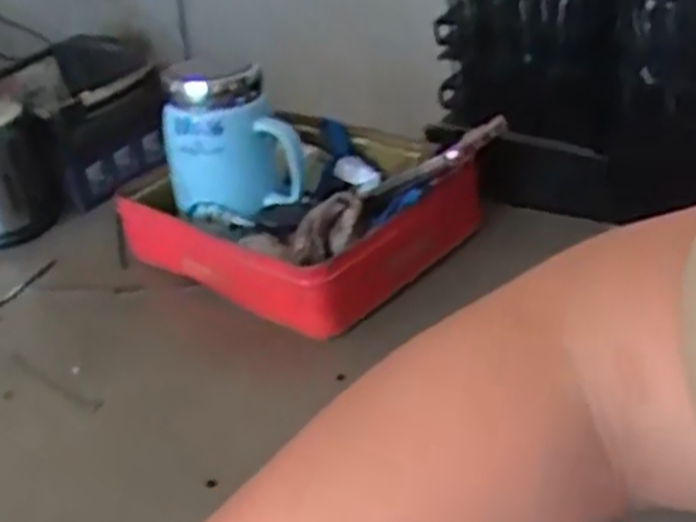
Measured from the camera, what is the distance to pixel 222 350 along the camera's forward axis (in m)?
0.58

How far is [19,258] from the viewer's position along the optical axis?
767mm

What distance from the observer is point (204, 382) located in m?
0.56

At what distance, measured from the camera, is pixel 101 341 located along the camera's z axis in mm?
614

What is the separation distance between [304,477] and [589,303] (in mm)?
113

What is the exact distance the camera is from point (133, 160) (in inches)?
32.05

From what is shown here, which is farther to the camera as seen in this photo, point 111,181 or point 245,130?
point 111,181

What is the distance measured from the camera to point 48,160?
0.75m

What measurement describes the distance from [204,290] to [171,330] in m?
0.06

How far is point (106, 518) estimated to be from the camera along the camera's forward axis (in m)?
0.49

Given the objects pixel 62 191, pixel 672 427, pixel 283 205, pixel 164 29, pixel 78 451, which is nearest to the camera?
pixel 672 427

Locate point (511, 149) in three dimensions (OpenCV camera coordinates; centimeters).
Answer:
(12.1, -8.3, 66.1)

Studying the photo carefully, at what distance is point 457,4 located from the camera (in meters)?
1.23

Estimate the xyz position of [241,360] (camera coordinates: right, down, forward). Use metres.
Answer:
(-0.070, 0.065, 0.577)

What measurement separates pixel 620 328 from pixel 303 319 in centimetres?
34.6

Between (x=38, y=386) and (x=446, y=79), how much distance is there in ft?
3.19

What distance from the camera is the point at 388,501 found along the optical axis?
0.30 meters

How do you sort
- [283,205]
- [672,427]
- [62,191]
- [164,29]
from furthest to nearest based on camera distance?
1. [164,29]
2. [62,191]
3. [283,205]
4. [672,427]

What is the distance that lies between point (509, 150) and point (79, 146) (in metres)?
0.37

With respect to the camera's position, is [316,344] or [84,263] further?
[84,263]

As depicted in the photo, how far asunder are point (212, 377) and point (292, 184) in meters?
0.18

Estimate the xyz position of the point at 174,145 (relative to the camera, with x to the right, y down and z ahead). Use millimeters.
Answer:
(-131, -88, 667)

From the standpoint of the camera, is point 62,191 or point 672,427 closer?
point 672,427
